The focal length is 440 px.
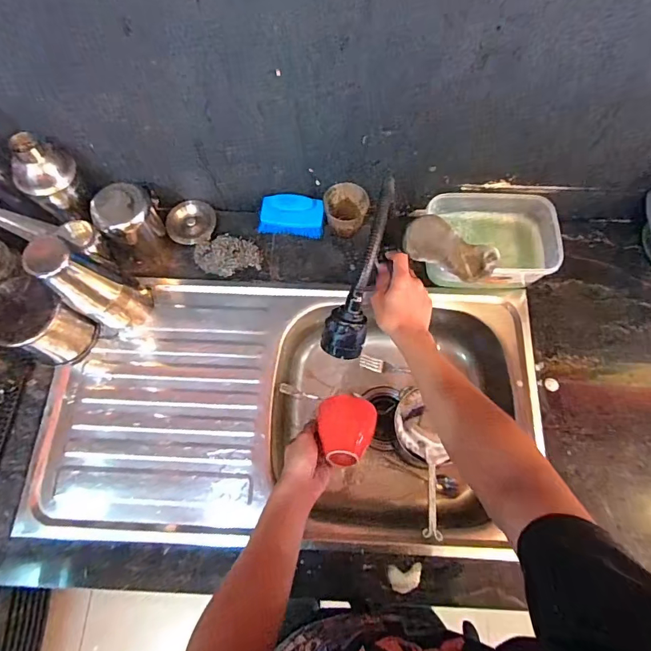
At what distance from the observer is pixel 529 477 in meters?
0.397

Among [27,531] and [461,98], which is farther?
[27,531]

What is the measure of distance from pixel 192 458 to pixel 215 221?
403mm

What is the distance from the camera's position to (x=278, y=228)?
2.466 ft

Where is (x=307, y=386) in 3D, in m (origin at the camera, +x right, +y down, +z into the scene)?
(-0.032, 0.109, 0.784)

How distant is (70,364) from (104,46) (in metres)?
0.458

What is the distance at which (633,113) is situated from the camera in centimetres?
57.2

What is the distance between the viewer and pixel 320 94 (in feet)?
1.809

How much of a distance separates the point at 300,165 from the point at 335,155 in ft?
0.199

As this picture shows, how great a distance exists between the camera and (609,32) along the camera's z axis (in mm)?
463

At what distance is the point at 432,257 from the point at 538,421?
29.2cm

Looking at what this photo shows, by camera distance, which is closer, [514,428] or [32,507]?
[514,428]

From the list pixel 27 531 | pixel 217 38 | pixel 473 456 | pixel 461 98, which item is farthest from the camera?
pixel 27 531

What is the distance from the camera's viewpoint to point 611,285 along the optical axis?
2.423 ft

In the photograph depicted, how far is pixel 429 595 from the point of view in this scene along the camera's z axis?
22.60 inches

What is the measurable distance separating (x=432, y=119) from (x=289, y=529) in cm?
55.6

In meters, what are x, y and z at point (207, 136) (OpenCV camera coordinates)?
(-0.175, -0.280, 0.643)

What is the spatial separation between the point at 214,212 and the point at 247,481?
0.457 metres

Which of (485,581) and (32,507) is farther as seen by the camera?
(32,507)

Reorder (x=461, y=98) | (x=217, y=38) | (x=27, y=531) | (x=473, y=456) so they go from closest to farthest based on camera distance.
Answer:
1. (x=473, y=456)
2. (x=217, y=38)
3. (x=461, y=98)
4. (x=27, y=531)

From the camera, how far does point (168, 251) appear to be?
0.767 m

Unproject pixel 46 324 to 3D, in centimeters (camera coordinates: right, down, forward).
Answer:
(-40.0, -0.2, 62.6)

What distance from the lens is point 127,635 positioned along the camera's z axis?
1.375 metres
